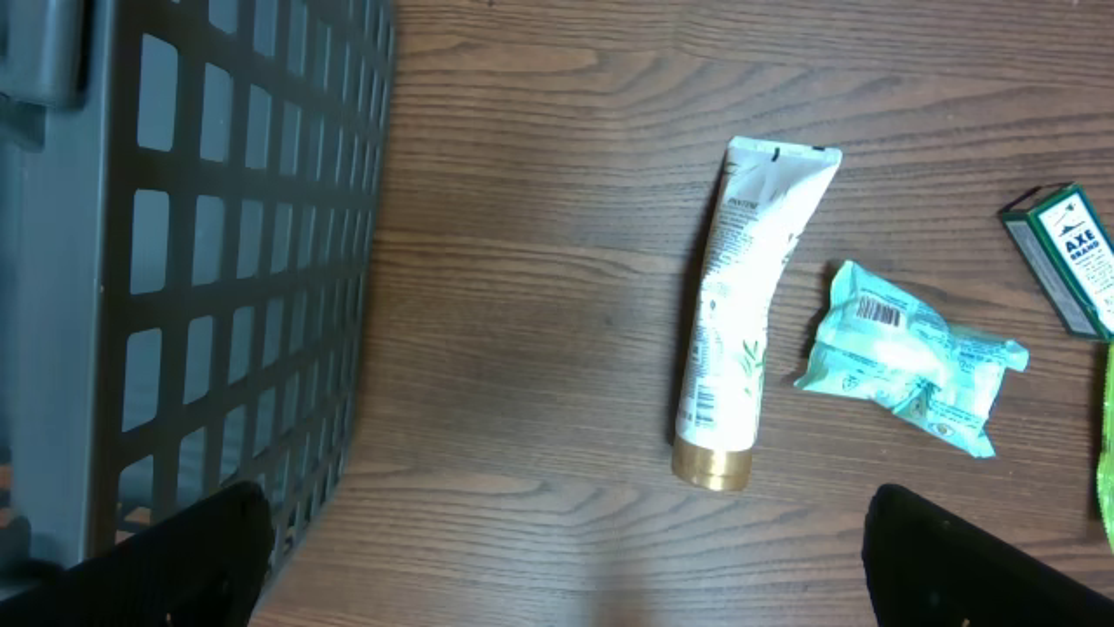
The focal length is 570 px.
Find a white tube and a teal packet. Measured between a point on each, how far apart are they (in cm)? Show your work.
White tube: at (778, 175), depth ≈ 31.1 cm
Teal packet: at (911, 363), depth ≈ 32.3 cm
Difference in the image plane ≈ 13.3 cm
Depth difference = 32.3 - 31.1 = 1.2 cm
Distance = sqrt(difference in the image plane^2 + depth difference^2) = sqrt(13.3^2 + 1.2^2) = 13.4 cm
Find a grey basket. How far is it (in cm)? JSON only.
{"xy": [192, 173], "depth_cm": 15.0}
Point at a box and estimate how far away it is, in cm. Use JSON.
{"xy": [1053, 225], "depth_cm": 32.4}
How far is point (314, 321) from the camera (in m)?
0.266
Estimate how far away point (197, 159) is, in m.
0.151
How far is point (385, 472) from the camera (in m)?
0.398
